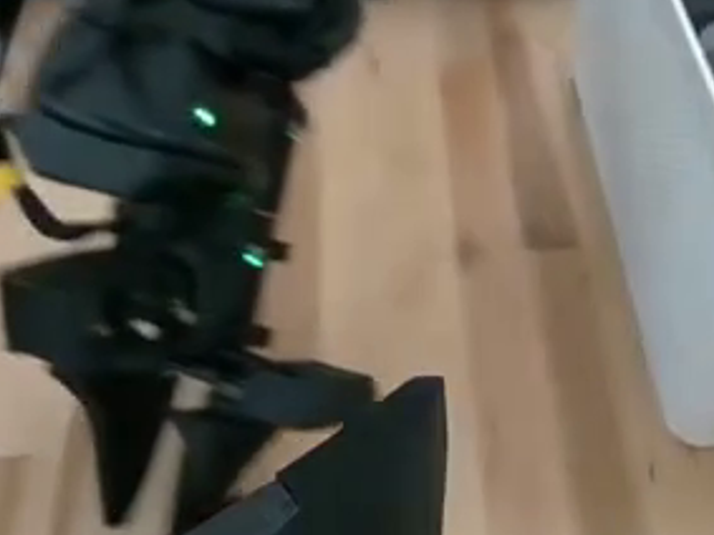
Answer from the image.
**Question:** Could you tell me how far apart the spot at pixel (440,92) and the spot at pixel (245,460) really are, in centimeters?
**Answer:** They're about 33.8 centimeters apart.

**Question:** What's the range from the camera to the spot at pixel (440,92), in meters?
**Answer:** Somewhere near 0.618 meters.

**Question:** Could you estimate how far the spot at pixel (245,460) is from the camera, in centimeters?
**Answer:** Its depth is about 38.6 centimeters.

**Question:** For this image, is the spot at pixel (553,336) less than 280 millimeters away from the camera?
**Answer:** No.

